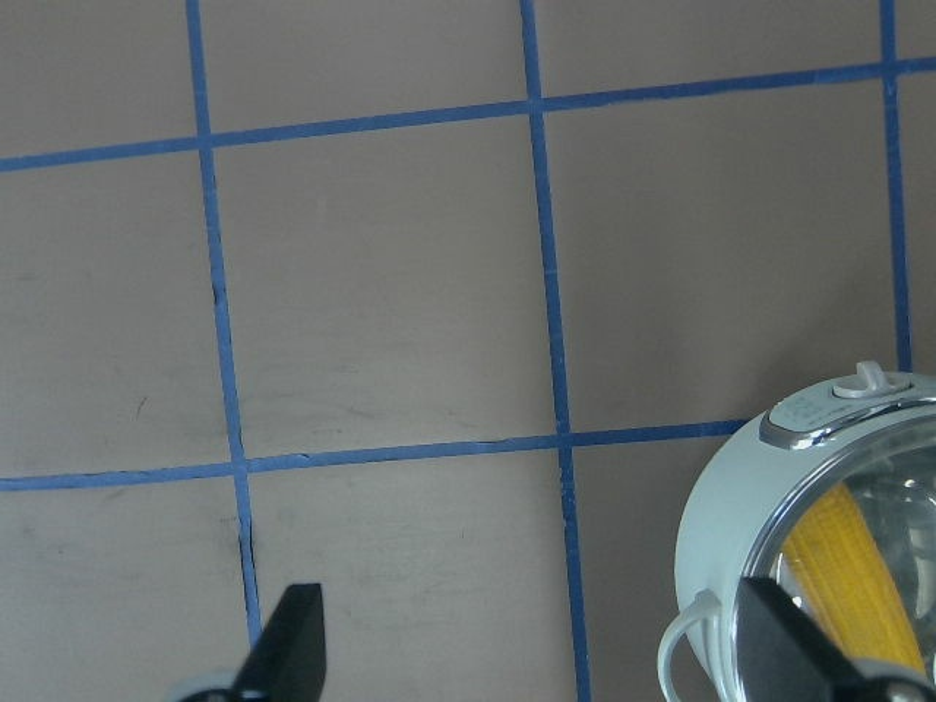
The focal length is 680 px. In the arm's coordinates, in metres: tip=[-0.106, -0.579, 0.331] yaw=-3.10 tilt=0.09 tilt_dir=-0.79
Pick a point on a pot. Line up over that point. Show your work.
Pot: at (733, 512)
Going straight down, the gripper lands at: (518, 416)
Offset right in the picture ≈ 0.121 m
Offset up in the picture ≈ -0.043 m
Picture right, in the arm's axes = (cos(yaw), sin(yaw)) = (cos(-3.10), sin(-3.10)) = (-0.999, -0.042)
Picture up, in the arm's axes = (-sin(yaw), cos(yaw)) = (0.042, -0.999)
Move = offset right * picture right + offset up * picture up = 0.121 * (-0.999, -0.042) + (-0.043) * (0.042, -0.999) = (-0.123, 0.038) m
Goal = tip + move = (-0.106, -0.579) + (-0.123, 0.038) = (-0.229, -0.541) m
Distance to move = sqrt((-0.123)^2 + 0.038^2) = 0.129 m
Already lined up (within 0.02 m)? 0.129 >= 0.02, so no
